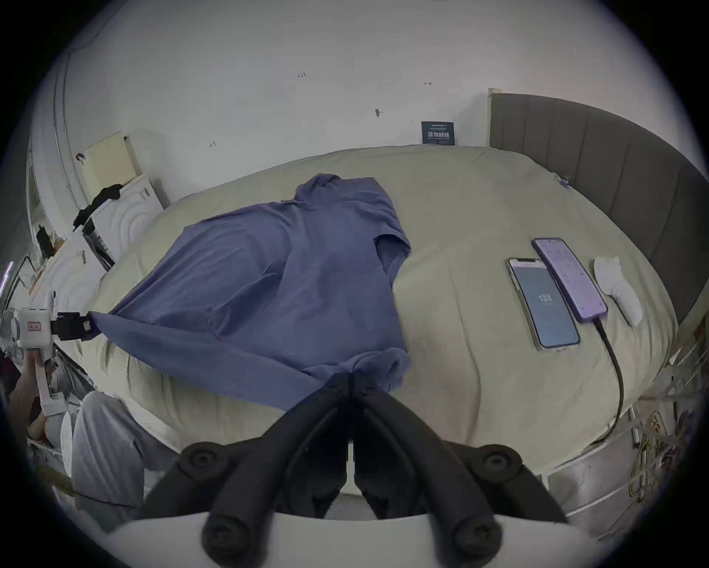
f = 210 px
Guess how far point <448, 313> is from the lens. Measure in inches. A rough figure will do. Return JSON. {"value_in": 8}
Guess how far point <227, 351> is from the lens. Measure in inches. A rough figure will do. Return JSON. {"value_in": 8}
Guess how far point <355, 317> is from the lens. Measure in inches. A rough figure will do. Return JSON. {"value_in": 9}
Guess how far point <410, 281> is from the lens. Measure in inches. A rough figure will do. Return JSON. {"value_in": 10}
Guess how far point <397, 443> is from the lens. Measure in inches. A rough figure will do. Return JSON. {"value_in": 2}
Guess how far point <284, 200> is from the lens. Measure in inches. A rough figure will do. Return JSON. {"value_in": 17}
